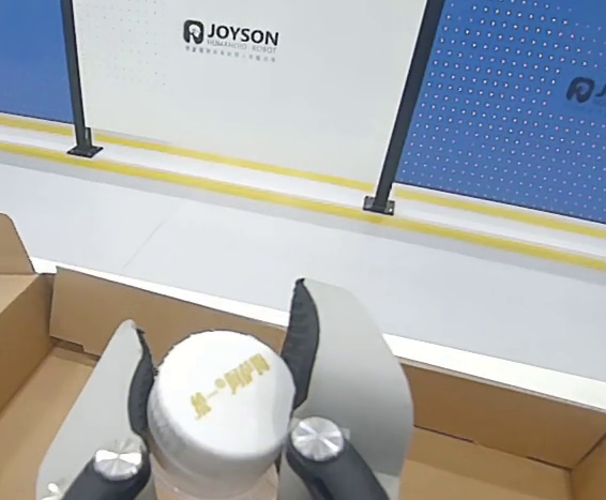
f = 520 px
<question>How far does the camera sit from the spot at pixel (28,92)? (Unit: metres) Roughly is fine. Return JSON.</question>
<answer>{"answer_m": 2.4}</answer>
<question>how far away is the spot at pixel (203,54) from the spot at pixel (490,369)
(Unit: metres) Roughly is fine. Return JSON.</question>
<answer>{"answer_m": 2.0}</answer>
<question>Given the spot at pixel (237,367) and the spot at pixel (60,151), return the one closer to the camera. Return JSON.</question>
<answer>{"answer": "spot at pixel (237,367)"}</answer>
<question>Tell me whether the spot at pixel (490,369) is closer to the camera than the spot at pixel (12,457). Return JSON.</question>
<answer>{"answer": false}</answer>
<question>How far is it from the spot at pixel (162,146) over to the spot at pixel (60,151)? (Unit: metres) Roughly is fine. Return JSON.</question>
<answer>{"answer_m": 0.5}</answer>
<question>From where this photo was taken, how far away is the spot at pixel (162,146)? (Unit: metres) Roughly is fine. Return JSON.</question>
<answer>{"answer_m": 2.5}</answer>
